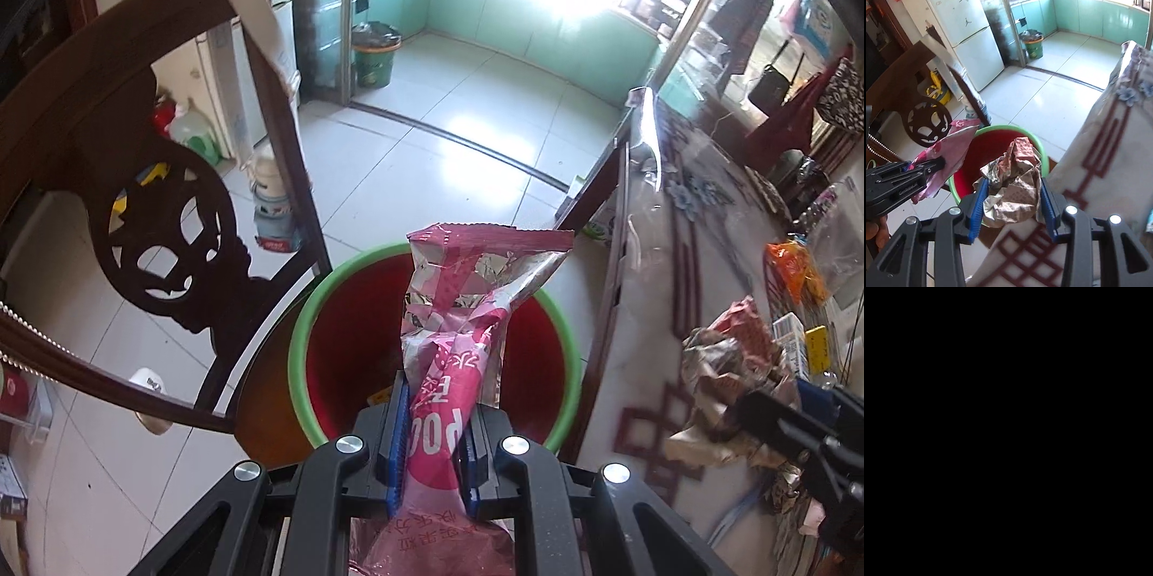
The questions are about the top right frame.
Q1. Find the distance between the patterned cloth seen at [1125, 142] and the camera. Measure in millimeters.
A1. 208

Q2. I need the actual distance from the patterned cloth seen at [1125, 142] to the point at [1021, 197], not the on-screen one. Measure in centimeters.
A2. 22.3

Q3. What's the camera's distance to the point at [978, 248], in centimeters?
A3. 81.6

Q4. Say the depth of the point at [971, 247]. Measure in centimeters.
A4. 82.7

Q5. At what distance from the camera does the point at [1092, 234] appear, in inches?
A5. 2.4

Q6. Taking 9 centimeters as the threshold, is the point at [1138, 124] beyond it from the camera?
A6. yes

